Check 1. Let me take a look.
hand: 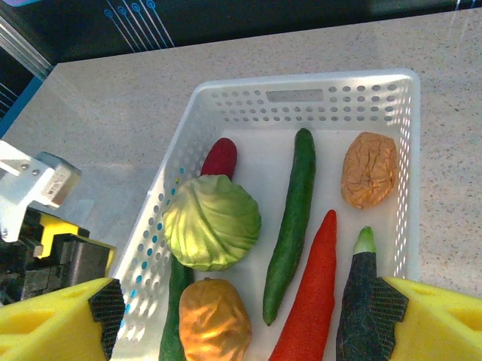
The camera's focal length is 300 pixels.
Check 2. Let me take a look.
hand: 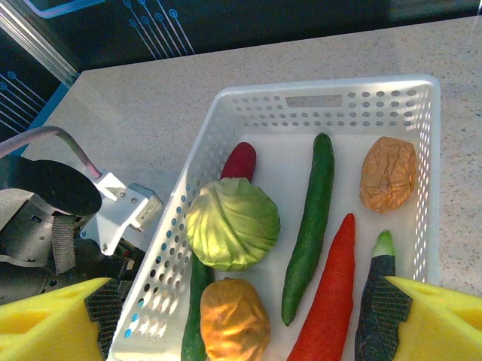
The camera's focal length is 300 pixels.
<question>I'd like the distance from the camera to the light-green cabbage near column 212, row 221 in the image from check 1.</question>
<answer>10.8 inches</answer>
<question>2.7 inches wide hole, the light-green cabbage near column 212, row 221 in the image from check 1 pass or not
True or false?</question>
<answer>False</answer>
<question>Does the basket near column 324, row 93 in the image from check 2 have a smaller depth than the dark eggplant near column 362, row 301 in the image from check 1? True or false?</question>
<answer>False</answer>
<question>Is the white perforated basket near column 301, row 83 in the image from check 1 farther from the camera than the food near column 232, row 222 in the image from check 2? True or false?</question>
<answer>True</answer>
